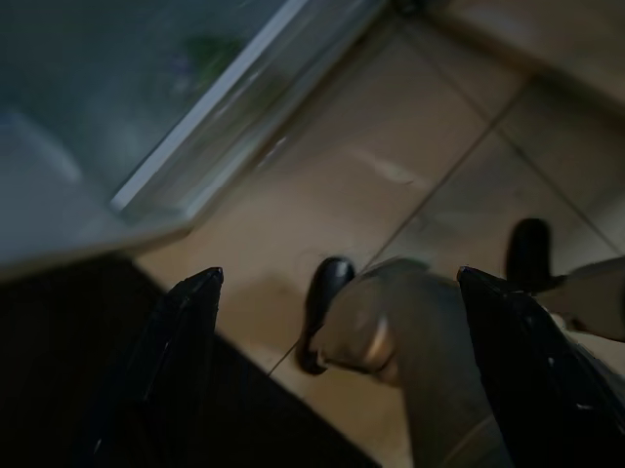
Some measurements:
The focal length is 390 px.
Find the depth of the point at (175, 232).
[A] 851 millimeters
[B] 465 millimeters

B

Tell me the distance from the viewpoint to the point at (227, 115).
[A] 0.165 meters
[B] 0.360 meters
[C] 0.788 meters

B

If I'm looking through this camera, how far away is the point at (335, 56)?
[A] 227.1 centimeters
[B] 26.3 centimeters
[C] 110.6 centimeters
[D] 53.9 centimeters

D

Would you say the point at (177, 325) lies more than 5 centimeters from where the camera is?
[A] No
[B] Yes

B

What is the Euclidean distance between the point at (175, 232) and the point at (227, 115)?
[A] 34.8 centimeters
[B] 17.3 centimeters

B

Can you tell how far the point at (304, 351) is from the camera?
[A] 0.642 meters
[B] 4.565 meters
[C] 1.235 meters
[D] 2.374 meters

A

